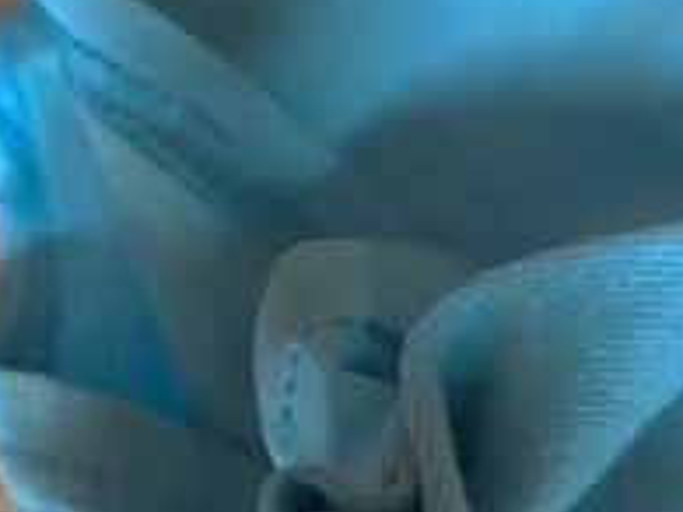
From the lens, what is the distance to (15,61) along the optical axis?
0.648 ft

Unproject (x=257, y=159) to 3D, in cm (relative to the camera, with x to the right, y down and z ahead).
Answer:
(-1.4, -1.6, 19.1)

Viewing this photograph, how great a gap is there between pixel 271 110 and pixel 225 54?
0.46 inches

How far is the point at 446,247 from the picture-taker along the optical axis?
0.637 feet

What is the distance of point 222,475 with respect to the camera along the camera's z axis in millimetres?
209

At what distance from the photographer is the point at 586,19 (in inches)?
6.91

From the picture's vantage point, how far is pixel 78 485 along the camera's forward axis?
0.217m

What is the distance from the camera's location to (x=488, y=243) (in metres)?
0.194

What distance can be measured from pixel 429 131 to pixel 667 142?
3.9 centimetres

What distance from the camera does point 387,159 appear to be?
19.1cm

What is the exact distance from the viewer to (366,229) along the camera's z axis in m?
0.193

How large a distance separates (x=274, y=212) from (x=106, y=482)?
0.063 meters

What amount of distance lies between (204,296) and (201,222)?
0.043ft

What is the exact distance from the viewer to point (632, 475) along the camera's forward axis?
183 mm

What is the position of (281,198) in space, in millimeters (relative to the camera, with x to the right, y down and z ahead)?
(-10, -10, 192)

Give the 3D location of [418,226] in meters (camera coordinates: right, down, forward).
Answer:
(0.013, -0.005, 0.194)
